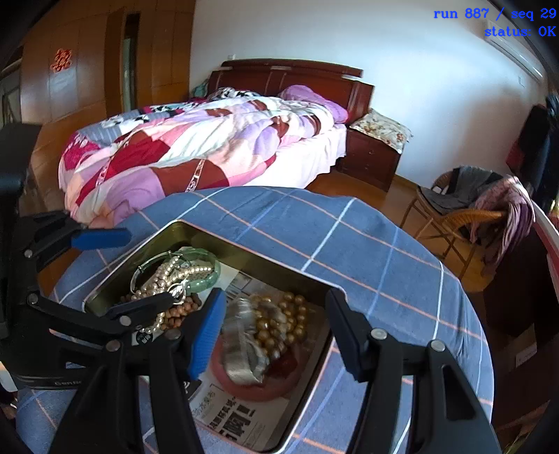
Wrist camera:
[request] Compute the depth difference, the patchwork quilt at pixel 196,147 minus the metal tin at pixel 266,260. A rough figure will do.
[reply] by 476 millimeters
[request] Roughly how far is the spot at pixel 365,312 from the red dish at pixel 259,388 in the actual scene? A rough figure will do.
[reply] Straight line: 133 millimeters.
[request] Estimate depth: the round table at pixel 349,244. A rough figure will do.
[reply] I'd say 275 millimeters.
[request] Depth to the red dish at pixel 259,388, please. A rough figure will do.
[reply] I'd estimate 138 millimeters.
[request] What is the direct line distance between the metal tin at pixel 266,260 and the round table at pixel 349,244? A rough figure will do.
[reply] Somewhere around 137 millimeters.
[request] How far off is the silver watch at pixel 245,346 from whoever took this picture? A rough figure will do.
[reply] Roughly 140 millimeters.
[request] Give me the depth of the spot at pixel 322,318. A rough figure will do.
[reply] The camera is 191 millimeters from the spot at pixel 322,318.
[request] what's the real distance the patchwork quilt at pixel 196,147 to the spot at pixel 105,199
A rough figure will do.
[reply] roughly 363 millimeters
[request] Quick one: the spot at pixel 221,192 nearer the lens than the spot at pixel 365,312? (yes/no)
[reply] No
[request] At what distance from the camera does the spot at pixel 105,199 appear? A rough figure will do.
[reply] Somewhere near 440 millimeters.
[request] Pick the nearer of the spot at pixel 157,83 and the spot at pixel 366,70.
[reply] Should be the spot at pixel 366,70.
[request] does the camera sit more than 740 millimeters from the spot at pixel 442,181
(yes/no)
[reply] Yes
